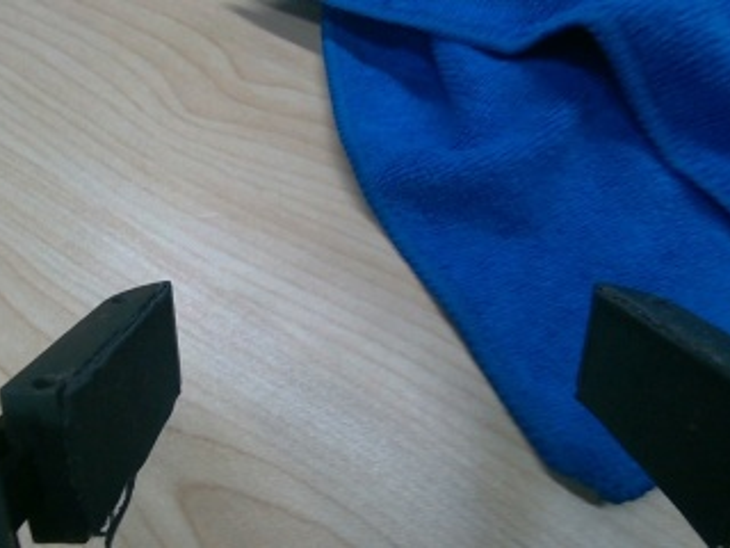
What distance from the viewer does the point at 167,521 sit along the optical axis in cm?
10.7

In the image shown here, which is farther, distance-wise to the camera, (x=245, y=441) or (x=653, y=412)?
(x=245, y=441)

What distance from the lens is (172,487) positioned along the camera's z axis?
110 mm

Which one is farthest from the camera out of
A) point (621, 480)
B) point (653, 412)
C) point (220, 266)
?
point (220, 266)

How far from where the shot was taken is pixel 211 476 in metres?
0.112

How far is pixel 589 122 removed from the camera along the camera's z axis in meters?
0.144

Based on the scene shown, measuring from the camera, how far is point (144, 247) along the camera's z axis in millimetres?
142

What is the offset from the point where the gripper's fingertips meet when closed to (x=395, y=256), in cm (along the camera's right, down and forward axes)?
(0.7, -1.1, 3.4)

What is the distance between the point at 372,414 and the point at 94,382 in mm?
73

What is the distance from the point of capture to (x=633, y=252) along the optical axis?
138 mm

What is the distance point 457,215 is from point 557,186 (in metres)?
0.029

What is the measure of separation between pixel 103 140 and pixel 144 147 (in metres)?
0.015

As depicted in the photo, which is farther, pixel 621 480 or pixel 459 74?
pixel 459 74

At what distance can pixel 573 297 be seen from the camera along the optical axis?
136 millimetres

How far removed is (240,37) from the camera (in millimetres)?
197

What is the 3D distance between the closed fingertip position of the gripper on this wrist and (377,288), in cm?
2.9

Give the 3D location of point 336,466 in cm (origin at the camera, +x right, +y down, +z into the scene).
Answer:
(-0.7, 4.5, 11.6)

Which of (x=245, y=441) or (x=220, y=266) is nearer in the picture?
(x=245, y=441)

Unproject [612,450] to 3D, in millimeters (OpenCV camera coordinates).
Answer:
(57, 41, 118)

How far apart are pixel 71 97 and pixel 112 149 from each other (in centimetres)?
3.4

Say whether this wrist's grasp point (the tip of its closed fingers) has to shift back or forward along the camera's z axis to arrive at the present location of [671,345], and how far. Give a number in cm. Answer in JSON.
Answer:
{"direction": "back", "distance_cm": 4.0}

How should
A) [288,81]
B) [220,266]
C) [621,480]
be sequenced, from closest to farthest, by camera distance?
[621,480]
[220,266]
[288,81]

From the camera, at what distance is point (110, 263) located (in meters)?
0.139

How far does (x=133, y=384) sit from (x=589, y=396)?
0.079m

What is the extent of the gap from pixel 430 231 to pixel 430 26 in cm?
7.1

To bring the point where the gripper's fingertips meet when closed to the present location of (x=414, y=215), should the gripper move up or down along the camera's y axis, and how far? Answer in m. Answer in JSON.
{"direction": "up", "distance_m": 0.024}

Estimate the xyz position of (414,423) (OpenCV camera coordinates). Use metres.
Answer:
(0.012, 0.037, 0.122)
